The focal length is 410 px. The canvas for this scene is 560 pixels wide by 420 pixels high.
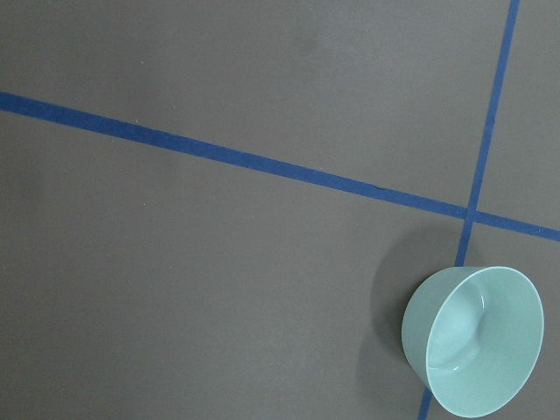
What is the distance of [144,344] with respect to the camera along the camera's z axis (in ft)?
0.86

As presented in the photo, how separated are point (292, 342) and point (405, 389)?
0.12 meters

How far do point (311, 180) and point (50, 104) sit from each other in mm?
169

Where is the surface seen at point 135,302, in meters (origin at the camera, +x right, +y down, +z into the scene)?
(-0.092, 0.058, 0.259)

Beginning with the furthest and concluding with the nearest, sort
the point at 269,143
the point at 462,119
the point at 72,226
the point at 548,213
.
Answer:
the point at 548,213
the point at 462,119
the point at 269,143
the point at 72,226

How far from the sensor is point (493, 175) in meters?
0.35

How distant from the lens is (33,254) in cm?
23.6

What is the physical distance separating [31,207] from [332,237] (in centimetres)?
19.6

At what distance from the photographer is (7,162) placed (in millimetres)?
226

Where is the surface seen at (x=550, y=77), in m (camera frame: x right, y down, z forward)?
(0.242, -0.120, 0.362)

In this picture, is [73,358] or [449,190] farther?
[449,190]

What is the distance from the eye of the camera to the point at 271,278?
0.948 ft

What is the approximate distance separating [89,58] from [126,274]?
131 millimetres

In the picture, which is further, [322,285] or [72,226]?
[322,285]

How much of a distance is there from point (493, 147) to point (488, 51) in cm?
7.9

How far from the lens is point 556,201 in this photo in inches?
15.02

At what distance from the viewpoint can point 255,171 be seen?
0.28 meters

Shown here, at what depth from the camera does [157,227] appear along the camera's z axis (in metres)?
0.26

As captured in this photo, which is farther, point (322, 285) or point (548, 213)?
point (548, 213)

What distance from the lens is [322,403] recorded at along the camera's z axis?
31.5 cm

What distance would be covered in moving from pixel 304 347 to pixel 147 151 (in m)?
0.18

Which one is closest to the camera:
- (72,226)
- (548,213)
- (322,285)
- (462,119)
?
(72,226)

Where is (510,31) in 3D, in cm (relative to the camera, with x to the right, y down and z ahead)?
(19.4, -15.1, 34.0)
